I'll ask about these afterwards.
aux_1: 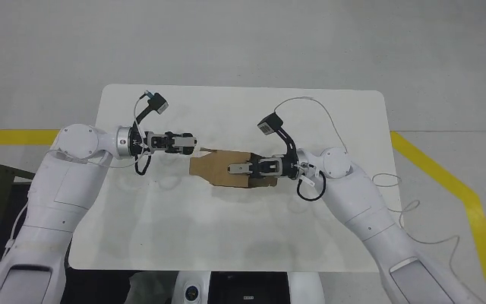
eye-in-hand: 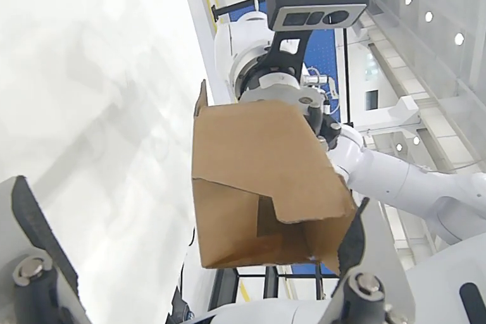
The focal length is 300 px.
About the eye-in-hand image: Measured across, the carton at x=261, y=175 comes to 84 mm.
